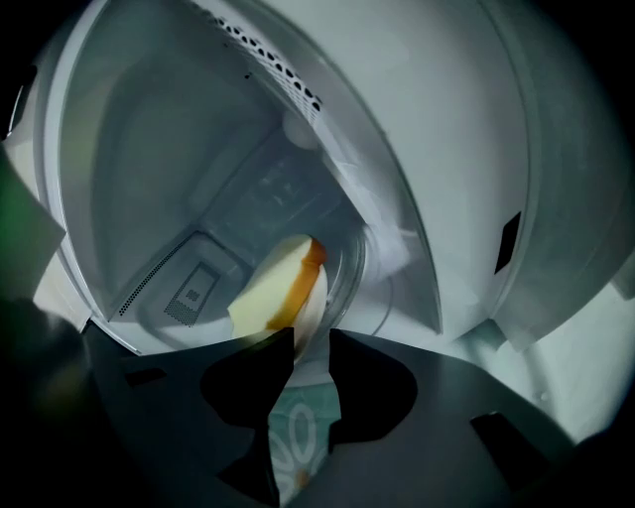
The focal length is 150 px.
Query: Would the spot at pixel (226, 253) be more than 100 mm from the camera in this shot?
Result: Yep.
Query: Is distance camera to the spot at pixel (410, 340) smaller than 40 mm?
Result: Nope.
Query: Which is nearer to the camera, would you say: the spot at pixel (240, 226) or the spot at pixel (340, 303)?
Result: spot at pixel (340, 303)
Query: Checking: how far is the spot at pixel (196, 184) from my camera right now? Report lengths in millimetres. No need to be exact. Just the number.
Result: 177
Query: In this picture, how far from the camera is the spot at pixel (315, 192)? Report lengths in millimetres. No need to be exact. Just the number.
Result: 272
